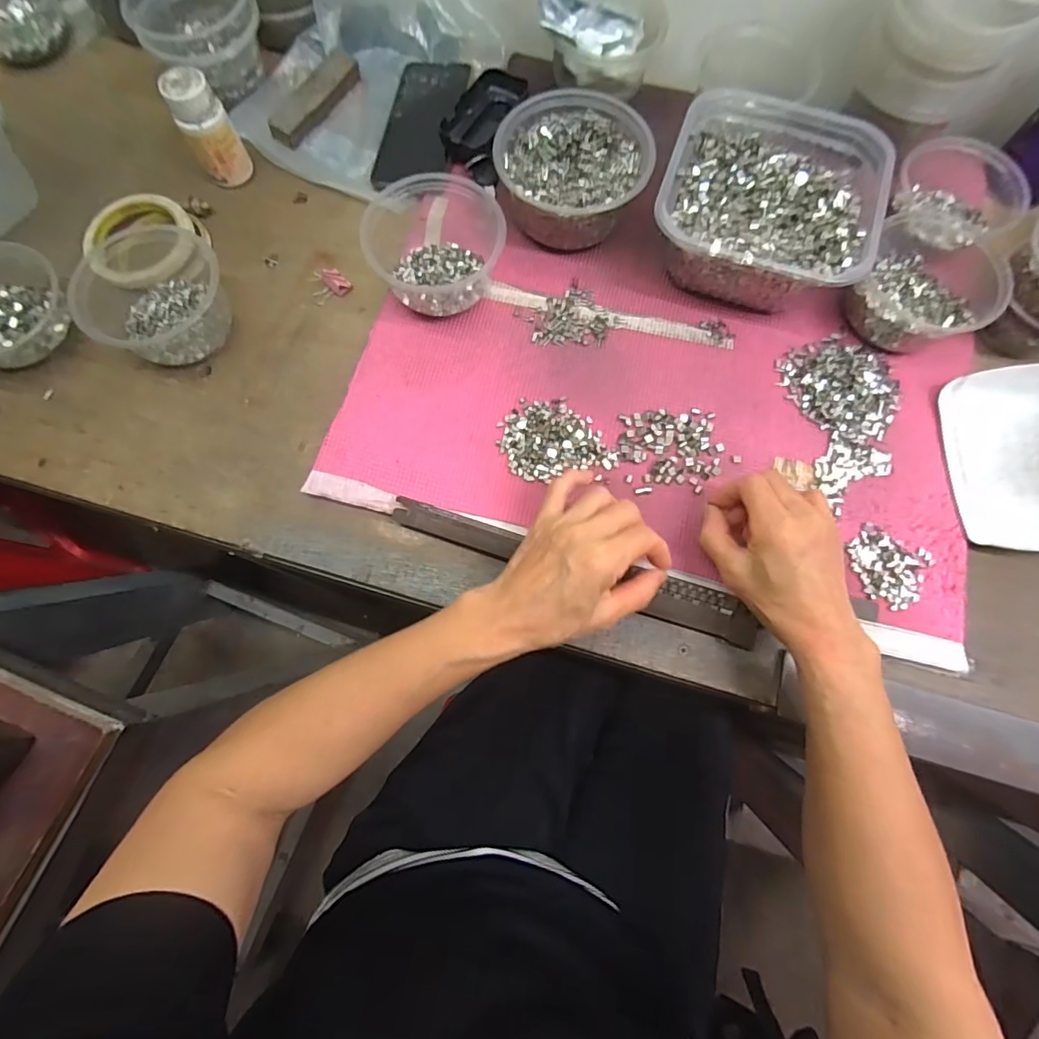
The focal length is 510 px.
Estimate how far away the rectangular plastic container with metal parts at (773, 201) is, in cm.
44.7
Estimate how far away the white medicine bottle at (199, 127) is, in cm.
47.9
